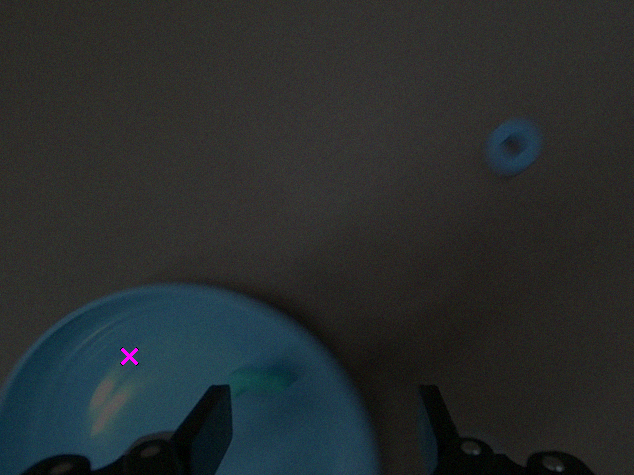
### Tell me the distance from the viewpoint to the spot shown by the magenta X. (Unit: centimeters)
Approximately 22.4 cm

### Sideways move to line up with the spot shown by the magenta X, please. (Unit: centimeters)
Left 10.9 cm

